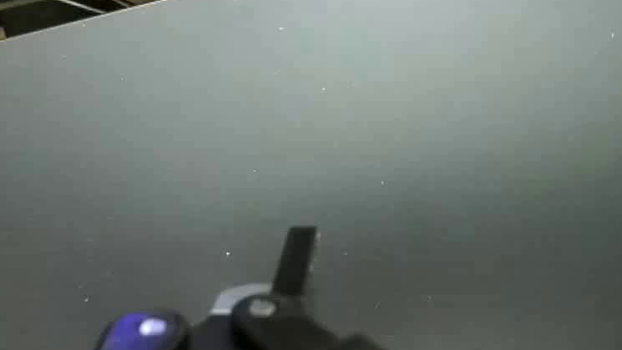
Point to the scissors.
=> not found
What's the spatial distance between pixel (553, 175) and pixel (451, 276)? Report lengths in inches.
=> 5.2 in
Locate the black table and estimate the distance from the camera (inches).
=> (467, 98), 20.6 in
Straight-line distance, pixel (56, 267) to pixel (117, 210)? Report lengths in inches.
=> 2.7 in
